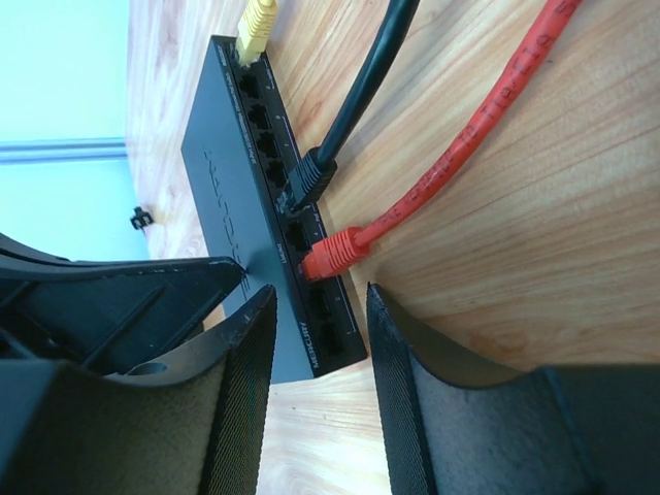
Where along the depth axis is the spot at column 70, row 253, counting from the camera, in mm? I'd estimate 675 millimeters.
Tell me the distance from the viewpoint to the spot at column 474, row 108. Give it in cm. Around 10.1 centimeters.
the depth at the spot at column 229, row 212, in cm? 20.3 centimeters.
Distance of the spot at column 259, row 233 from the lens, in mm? Maybe 171 millimeters.
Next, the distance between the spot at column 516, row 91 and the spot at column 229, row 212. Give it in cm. Looks like 14.9 centimeters.
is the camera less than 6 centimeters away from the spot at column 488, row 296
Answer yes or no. No
